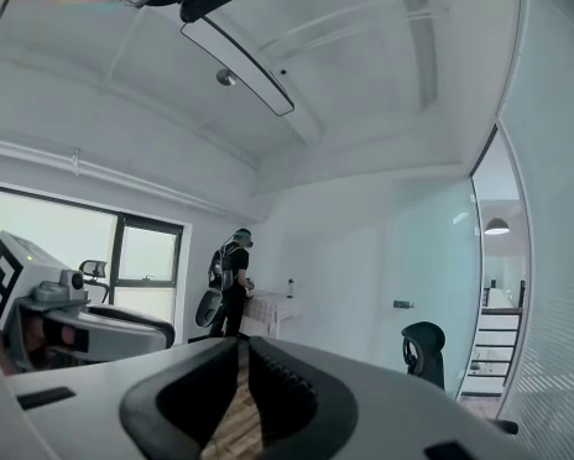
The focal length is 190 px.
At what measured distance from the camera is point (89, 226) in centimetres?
147.1

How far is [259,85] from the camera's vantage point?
143.6cm

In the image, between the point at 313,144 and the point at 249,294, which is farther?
the point at 313,144

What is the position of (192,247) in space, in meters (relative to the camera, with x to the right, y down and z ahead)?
(-1.322, 0.238, 2.385)

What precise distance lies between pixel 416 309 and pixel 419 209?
103.7 centimetres

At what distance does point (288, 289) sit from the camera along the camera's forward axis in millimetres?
2487

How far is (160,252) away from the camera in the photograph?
7.313 ft

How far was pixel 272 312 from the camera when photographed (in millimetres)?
1915

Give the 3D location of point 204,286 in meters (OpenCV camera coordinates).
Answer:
(-1.212, 0.836, 2.505)

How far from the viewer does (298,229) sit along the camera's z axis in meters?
2.653

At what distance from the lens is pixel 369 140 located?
7.933 feet

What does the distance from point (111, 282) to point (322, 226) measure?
9.167 feet

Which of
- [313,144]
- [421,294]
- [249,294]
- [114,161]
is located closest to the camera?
[114,161]

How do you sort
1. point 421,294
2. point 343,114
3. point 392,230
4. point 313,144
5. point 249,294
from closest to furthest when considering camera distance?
point 421,294
point 392,230
point 249,294
point 343,114
point 313,144

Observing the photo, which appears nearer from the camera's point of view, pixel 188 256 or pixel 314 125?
pixel 188 256

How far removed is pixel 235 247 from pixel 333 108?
7.543ft

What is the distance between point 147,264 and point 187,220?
829 millimetres

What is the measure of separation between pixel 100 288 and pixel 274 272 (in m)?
2.177

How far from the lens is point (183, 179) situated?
2.210 m

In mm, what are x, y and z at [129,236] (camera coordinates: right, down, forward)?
(-1998, 44, 1865)

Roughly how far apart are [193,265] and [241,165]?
6.272ft

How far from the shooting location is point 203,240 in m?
2.550

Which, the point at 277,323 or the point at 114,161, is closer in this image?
the point at 114,161
